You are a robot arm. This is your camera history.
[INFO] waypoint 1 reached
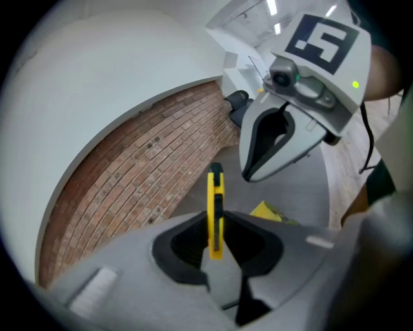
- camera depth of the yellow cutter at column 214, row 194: 4.3 inches
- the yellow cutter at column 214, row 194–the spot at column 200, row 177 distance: 28.1 inches
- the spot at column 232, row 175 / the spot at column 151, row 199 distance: 22.6 inches
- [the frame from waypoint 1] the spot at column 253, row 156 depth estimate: 4.5 inches
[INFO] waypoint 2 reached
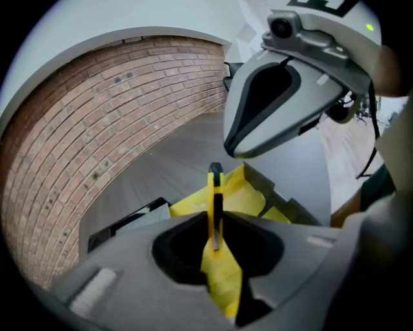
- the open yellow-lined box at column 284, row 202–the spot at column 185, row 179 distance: 10.1 inches
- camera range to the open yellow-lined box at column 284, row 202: 5.5 inches
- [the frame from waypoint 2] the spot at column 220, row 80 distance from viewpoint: 33.6 inches
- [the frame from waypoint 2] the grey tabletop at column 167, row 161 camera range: 15.5 inches
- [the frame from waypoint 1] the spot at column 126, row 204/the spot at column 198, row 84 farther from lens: the spot at column 198, row 84
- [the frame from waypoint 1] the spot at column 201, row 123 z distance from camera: 35.0 inches
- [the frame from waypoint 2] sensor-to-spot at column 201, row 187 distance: 10.0 inches
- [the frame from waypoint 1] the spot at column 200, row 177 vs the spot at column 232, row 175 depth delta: 8.8 inches
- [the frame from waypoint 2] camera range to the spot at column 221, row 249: 4.1 inches
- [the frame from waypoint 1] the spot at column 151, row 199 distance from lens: 23.5 inches
